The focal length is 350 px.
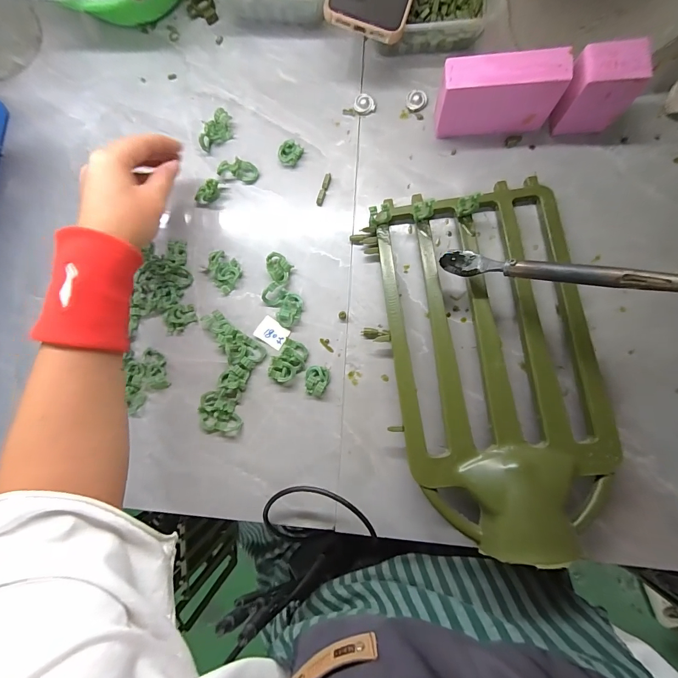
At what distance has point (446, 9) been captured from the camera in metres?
0.385

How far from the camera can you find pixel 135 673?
0.201 meters

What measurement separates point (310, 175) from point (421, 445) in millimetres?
312

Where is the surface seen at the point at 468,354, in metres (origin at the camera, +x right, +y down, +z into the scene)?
(0.133, 0.015, 0.358)

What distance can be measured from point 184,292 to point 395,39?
33.6cm

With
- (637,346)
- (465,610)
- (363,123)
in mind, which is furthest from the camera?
(363,123)

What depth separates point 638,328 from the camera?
0.345 metres

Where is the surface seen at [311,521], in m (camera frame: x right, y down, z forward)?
(-0.029, 0.189, 0.359)

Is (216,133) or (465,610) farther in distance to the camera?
(216,133)

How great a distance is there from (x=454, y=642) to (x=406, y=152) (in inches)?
16.91

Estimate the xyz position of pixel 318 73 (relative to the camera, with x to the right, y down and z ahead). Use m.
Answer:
(-0.024, -0.310, 0.406)

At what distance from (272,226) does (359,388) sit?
8.05 inches

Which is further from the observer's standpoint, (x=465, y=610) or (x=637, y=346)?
(x=637, y=346)

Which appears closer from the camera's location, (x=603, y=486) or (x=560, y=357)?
(x=603, y=486)

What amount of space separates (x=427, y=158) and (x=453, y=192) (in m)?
0.048

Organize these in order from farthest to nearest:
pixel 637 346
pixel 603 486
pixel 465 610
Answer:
pixel 637 346, pixel 603 486, pixel 465 610

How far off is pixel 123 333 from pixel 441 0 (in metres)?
0.485

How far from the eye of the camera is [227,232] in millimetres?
396

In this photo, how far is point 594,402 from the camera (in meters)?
0.305

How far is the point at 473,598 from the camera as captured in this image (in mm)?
322

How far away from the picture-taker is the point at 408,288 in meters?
0.369

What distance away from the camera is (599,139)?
370 millimetres

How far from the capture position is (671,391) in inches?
13.15
